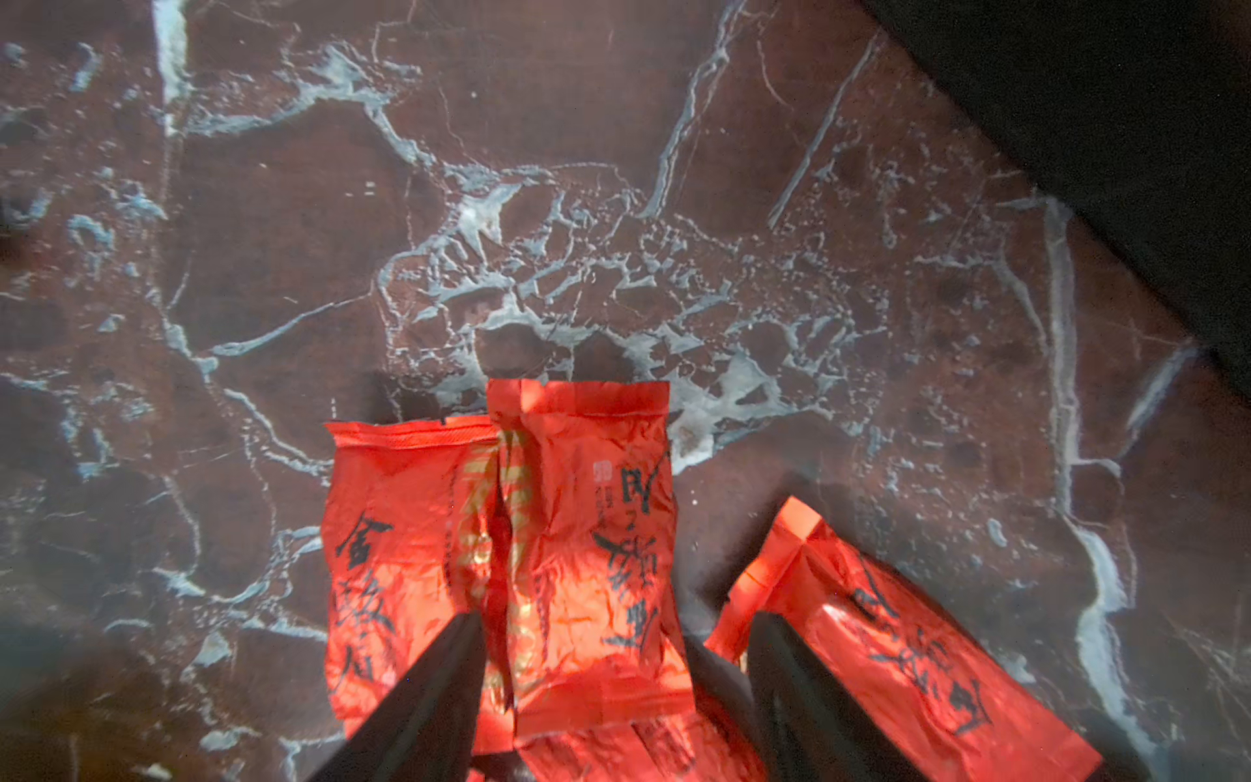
- Which direction, right or left, would a camera pan that heads toward the red sachet @ x=966, y=723?
= right
- Where would the red sachet @ x=966, y=723 land, top or bottom, once the image is given a quarter-turn counterclockwise?
= top
